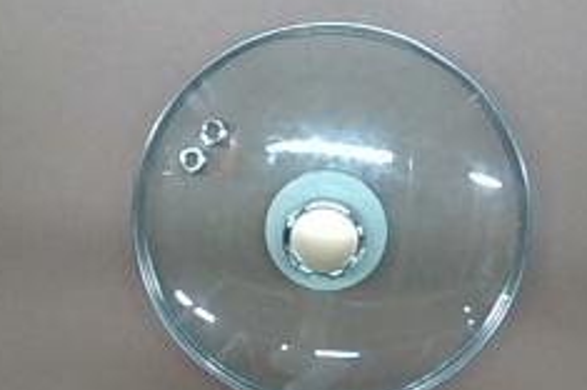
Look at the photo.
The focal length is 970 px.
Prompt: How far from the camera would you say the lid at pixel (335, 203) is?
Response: 56.2 cm

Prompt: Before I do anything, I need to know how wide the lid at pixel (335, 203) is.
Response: 23.7 cm

